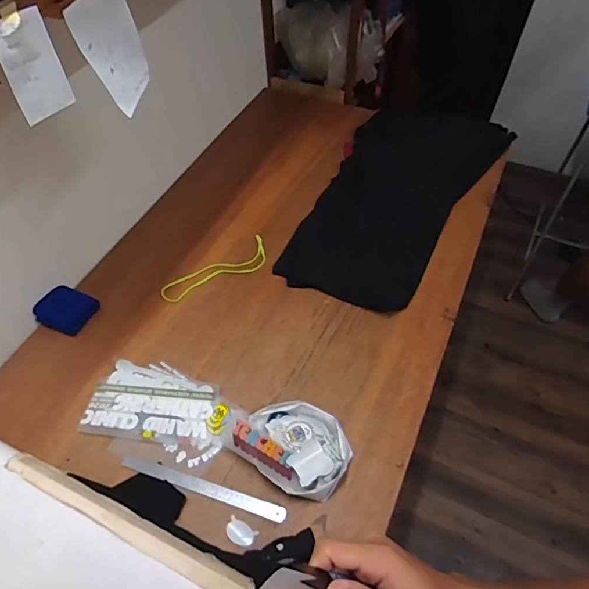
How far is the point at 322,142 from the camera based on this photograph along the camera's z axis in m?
1.458

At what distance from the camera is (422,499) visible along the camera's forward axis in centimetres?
146.5

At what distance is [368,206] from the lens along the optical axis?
4.282 feet

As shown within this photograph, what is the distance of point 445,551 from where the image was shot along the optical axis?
1.398m

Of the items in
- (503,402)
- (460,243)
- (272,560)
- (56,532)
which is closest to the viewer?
(56,532)

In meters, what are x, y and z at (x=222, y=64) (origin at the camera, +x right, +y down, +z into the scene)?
(-0.251, -0.791, 1.558)

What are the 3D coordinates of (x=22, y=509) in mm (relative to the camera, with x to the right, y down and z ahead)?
(-406, 321, 602)

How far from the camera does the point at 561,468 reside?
5.200 ft

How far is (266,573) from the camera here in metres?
0.646

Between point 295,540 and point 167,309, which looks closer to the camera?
point 295,540

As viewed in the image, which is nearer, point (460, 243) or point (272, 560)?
point (272, 560)

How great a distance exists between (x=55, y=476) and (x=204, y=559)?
274 mm

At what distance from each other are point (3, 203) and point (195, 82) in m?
0.805

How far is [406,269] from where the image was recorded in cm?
129.4

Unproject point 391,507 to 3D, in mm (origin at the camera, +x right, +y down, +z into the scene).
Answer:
(179, 396, 774)

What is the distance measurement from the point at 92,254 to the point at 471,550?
1.514 m

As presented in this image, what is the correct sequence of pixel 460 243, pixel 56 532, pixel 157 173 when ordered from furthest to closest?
pixel 157 173 → pixel 460 243 → pixel 56 532

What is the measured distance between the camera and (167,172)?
1413 millimetres

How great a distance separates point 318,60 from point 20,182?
1094 mm

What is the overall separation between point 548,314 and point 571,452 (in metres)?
0.673

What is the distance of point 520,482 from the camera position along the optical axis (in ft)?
5.093

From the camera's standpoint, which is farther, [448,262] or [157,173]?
[157,173]

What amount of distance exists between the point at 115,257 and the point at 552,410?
1737 millimetres
